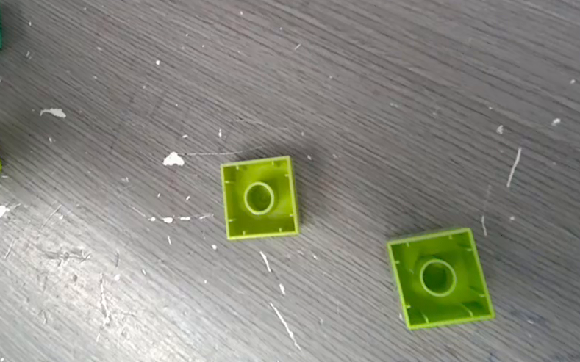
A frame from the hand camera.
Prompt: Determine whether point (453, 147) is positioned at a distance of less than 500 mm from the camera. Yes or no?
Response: yes

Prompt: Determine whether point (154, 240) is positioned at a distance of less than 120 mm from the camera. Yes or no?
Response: no

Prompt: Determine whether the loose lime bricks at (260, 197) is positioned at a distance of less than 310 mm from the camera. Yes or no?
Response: yes

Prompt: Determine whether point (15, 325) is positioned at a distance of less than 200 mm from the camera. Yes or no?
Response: no

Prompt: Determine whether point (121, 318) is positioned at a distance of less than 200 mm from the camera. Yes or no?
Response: no

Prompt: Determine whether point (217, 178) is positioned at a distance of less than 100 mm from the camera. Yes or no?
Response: no

